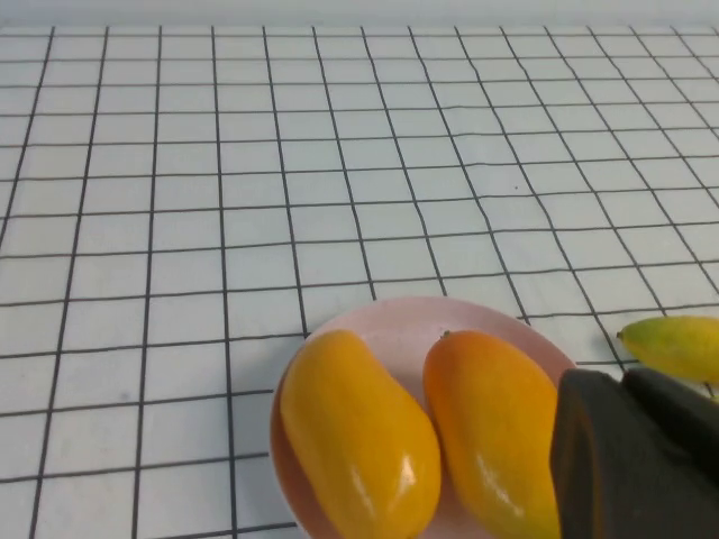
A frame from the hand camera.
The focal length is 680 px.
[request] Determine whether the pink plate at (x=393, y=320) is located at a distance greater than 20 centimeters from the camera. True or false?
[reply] true
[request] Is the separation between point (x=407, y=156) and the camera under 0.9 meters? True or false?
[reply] true
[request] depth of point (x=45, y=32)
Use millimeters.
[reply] 654 millimeters
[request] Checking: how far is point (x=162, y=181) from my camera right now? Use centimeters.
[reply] 51.3 centimeters
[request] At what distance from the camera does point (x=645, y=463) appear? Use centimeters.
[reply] 8.3 centimeters
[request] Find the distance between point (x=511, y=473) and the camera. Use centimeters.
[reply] 30.1 centimeters
